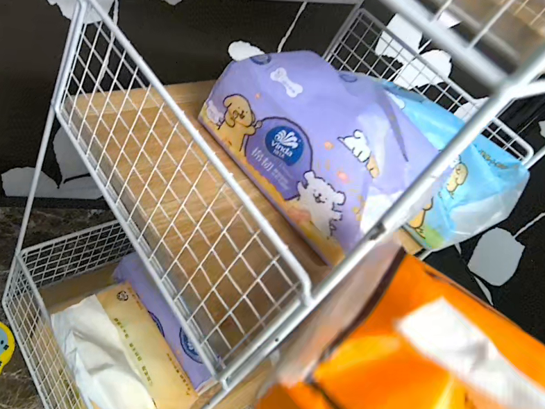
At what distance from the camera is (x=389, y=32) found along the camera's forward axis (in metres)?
0.57

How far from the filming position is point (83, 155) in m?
0.27

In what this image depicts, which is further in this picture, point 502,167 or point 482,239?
point 482,239

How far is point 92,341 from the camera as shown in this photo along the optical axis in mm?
363

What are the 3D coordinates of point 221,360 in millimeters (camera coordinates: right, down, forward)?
(-27, 70, 227)

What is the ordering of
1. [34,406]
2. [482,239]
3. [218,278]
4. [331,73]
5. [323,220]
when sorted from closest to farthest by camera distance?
[218,278] → [323,220] → [331,73] → [34,406] → [482,239]

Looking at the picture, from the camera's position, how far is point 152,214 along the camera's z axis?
0.26 metres

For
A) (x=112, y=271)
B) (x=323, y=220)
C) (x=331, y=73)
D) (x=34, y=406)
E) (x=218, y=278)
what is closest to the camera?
(x=218, y=278)

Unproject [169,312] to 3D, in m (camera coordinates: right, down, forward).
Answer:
(-0.101, 0.096, 0.439)

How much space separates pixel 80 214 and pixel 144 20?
0.23 meters

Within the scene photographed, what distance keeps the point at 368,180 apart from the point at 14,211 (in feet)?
1.30

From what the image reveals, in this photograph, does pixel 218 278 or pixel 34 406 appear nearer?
pixel 218 278

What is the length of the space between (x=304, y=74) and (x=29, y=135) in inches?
12.84

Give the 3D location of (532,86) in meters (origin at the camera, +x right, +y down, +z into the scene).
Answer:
(0.070, -0.031, 0.147)

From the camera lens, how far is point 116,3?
0.41 metres

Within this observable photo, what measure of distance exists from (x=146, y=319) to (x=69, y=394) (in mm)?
91

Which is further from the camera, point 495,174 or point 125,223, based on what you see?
point 495,174

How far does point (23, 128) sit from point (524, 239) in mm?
779

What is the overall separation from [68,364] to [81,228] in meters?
0.22

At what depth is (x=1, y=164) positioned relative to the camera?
1.570ft

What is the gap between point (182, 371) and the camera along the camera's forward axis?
1.353 ft

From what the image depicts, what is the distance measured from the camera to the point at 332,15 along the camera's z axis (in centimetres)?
53.7

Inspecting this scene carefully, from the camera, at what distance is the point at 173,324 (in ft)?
1.43
